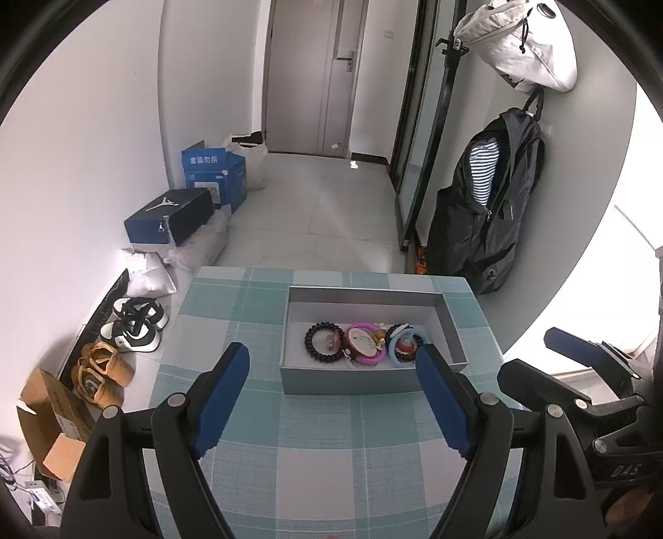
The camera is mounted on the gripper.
- the dark backpack located at (493, 207) camera distance: 417 millimeters
- depth to the grey open box located at (352, 379): 221 millimeters
- the teal checked tablecloth located at (323, 452) distance from viewpoint: 204 millimeters
- farther object (the spot at pixel (285, 177) | the white disc located at (364, 349)): the spot at pixel (285, 177)
